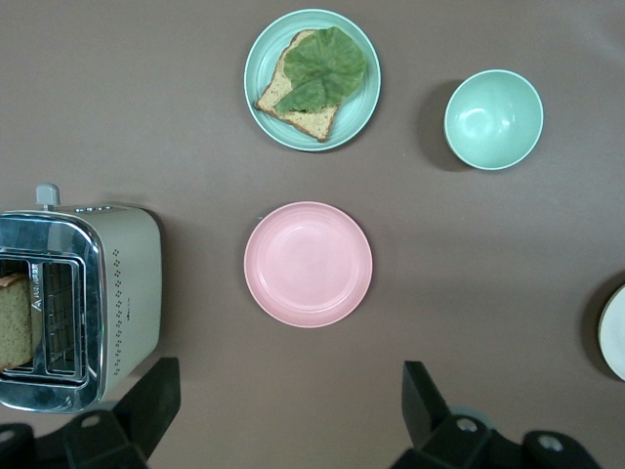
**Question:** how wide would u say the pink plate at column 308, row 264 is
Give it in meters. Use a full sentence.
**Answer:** The width of the pink plate at column 308, row 264 is 0.203m.

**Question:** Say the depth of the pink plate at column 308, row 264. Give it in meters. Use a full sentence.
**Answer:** The estimated depth of the pink plate at column 308, row 264 from the camera is 0.607m.

